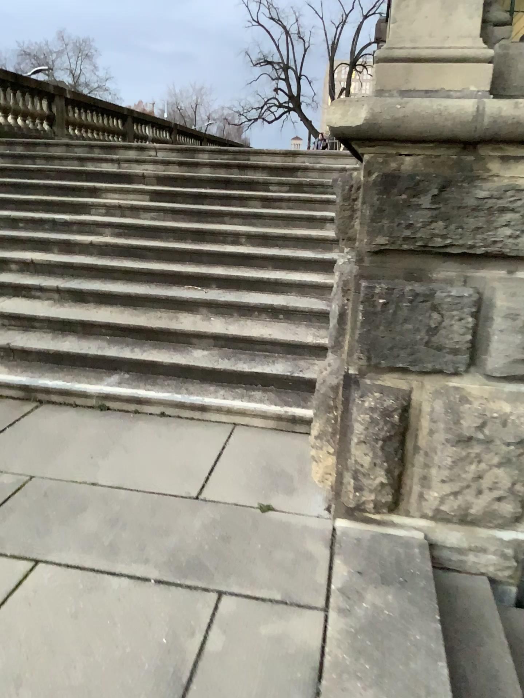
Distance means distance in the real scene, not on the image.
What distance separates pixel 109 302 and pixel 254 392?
1525mm

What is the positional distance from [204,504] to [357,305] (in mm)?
1193

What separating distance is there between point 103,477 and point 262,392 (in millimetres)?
1241

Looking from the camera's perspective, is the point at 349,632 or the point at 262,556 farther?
the point at 262,556

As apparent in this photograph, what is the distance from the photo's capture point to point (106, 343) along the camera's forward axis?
14.0ft

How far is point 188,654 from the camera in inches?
74.3

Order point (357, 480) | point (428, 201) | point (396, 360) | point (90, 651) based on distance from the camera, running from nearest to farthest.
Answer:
point (90, 651)
point (428, 201)
point (396, 360)
point (357, 480)

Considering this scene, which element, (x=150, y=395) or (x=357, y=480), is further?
(x=150, y=395)

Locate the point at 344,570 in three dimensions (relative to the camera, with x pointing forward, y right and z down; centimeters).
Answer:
(231, 33, 91)

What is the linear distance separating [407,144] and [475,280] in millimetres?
587

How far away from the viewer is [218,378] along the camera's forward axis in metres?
3.98

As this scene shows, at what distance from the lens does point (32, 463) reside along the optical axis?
119 inches

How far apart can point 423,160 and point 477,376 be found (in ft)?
2.92

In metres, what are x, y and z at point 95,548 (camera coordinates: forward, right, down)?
(2.37, -0.68, 0.85)

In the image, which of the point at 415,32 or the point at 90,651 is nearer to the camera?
the point at 90,651

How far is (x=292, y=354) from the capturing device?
13.5 ft

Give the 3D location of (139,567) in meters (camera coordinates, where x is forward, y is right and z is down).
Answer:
(2.27, -0.48, 0.89)

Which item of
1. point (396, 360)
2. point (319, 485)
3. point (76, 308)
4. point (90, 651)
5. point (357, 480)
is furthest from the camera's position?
point (76, 308)

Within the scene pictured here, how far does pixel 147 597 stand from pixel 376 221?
5.41ft

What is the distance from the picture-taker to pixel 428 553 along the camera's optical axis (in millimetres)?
2535

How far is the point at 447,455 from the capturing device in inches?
94.5

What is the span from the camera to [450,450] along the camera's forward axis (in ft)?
7.86

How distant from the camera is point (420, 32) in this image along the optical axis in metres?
2.12
